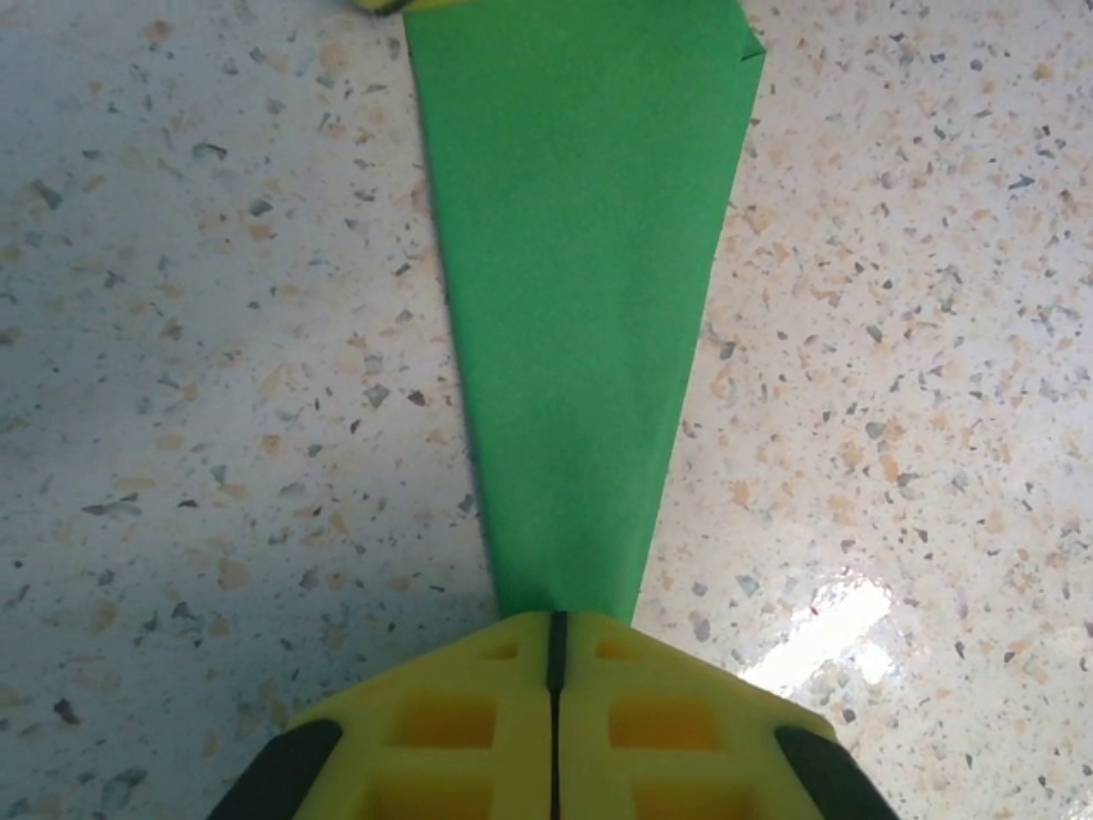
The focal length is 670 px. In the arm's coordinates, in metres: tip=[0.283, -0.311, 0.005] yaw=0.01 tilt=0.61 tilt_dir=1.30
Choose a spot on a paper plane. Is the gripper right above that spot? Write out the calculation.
Paper plane: pixel (572, 308)
Spot straight below the gripper: (552, 649)
Error right in the picture: about 0.002 m
Error up in the picture: about 0.049 m
Picture right, in the arm's axes = (cos(yaw), sin(yaw)) = (cos(0.01), sin(0.01)) = (1.000, 0.010)
Picture up, in the arm's axes = (-sin(yaw), cos(yaw)) = (-0.010, 1.000)
Move = error right * picture right + error up * picture up = 0.002 * (1.000, 0.010) + 0.049 * (-0.010, 1.000) = (0.002, 0.049) m
Target = tip + move = (0.283, -0.311) + (0.002, 0.049) = (0.285, -0.262) m
Distance to move = sqrt(0.002^2 + 0.049^2) = 0.049 m
Lined up (within 0.02 m)? 0.049 >= 0.02, so no
